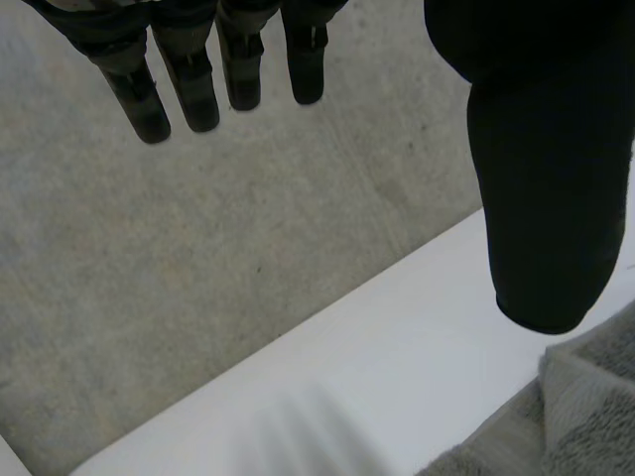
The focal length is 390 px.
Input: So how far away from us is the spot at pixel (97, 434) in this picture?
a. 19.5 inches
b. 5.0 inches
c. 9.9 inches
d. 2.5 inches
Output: a
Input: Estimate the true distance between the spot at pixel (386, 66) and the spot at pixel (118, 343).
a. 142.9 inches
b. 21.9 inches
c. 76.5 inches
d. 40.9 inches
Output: b
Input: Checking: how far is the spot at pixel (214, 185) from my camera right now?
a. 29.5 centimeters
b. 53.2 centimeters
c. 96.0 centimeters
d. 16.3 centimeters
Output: b
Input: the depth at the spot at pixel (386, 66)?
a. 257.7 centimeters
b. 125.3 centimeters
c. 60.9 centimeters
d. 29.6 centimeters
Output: c
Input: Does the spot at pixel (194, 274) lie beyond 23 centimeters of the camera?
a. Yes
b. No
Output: a
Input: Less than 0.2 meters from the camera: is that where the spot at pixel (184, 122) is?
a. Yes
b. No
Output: b
